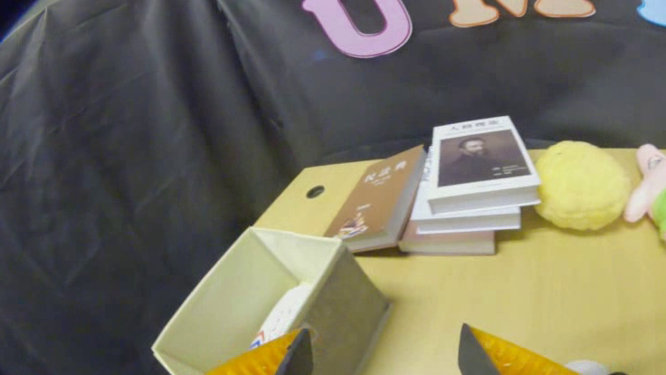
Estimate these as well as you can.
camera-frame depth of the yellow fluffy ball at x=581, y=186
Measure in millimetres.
Maybe 312 mm.
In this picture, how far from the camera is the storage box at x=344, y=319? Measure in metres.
0.320 m, roughly.
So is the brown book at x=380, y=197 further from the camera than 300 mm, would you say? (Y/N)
Y
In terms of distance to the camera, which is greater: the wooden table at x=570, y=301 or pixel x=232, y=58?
Pixel x=232, y=58 is deeper.
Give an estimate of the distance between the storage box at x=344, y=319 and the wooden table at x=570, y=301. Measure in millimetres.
My estimate is 299 mm.
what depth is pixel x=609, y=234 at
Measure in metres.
That's 0.300 m.
